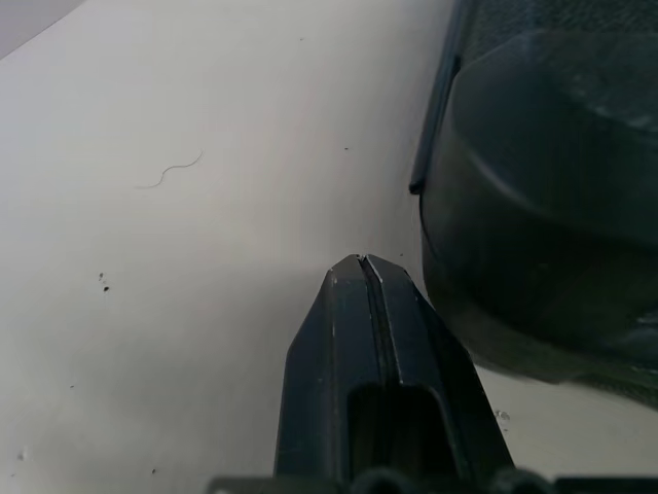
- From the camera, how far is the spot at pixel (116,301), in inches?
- Its depth is about 4.6in.
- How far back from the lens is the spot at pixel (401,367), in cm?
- I'd estimate 6.1cm.
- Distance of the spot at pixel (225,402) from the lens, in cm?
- Its depth is about 9.7cm.
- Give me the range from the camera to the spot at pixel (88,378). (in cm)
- It's 10.5cm away.
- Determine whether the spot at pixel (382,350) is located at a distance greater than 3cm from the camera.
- Yes
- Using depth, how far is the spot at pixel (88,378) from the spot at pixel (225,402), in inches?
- It's about 1.5in.
